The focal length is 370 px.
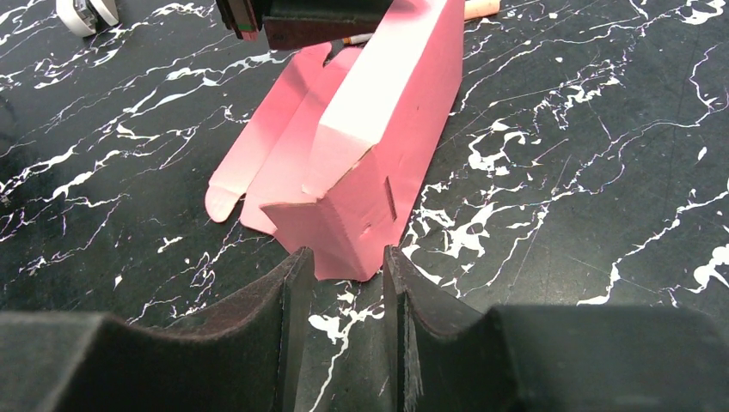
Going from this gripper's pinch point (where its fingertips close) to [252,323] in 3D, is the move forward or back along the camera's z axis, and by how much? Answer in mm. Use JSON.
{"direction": "back", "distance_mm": 77}

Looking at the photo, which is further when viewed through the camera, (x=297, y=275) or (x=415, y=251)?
(x=415, y=251)

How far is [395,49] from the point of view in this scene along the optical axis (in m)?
0.15

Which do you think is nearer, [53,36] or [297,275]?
[297,275]

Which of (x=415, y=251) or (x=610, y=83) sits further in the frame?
(x=610, y=83)

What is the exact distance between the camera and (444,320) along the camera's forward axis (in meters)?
0.07

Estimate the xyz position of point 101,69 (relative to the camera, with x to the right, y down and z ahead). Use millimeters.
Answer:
(-233, -124, 326)

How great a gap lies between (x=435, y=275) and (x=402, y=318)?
0.11m

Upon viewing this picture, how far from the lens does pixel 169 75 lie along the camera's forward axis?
307 millimetres

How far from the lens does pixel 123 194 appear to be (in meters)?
0.25

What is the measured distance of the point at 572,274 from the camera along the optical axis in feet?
0.60

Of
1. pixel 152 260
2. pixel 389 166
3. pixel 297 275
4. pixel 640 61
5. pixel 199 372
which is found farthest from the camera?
pixel 640 61

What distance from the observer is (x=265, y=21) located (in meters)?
0.18

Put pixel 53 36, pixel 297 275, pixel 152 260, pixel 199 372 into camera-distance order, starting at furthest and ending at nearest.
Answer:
pixel 53 36, pixel 152 260, pixel 297 275, pixel 199 372

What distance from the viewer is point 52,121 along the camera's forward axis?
301 mm

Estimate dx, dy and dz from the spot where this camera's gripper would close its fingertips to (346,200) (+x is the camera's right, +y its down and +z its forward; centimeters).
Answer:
(0.1, -2.1, -1.3)

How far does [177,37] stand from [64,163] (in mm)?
146

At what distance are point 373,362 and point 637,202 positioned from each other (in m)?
0.16

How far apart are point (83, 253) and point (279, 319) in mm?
206

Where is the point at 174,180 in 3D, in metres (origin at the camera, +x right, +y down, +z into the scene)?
(-0.128, -0.020, 0.249)

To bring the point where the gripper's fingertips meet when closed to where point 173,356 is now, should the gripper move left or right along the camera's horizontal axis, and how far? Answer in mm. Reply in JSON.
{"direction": "left", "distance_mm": 16}

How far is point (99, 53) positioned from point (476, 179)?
14.06 inches

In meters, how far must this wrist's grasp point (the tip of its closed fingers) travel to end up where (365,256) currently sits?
0.02

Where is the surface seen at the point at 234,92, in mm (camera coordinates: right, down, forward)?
(-100, -90, 284)

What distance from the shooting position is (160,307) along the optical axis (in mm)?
205

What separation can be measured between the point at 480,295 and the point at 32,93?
40.3 cm

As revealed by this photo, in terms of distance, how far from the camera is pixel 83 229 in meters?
0.24
